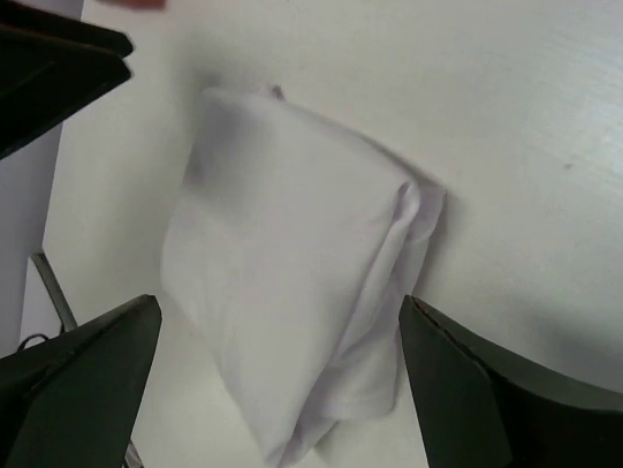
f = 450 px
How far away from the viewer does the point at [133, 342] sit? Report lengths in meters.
0.122 m

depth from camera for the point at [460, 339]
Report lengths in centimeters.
10.3 cm

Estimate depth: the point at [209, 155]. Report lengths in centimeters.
39.8 cm

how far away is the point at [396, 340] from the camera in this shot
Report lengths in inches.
10.4 in

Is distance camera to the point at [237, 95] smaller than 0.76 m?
yes

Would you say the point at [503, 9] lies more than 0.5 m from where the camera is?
no

